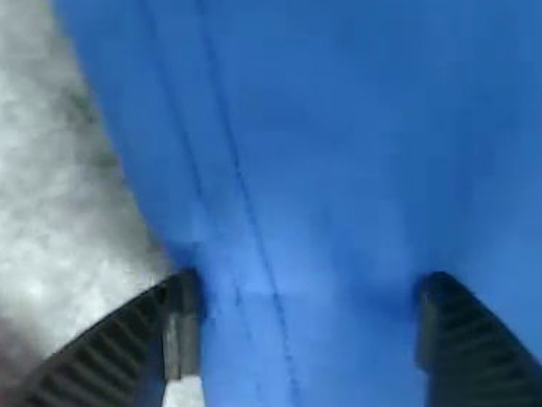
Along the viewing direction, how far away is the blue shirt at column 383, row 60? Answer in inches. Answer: 4.2 inches
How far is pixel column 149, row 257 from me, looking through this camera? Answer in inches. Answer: 4.9 inches
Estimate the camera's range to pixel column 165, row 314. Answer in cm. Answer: 11.3 centimeters
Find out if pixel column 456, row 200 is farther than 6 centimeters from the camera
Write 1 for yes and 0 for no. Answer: 1
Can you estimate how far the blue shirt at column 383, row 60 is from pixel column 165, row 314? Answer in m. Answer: 0.056 meters
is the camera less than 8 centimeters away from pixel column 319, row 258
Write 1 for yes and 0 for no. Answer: 0
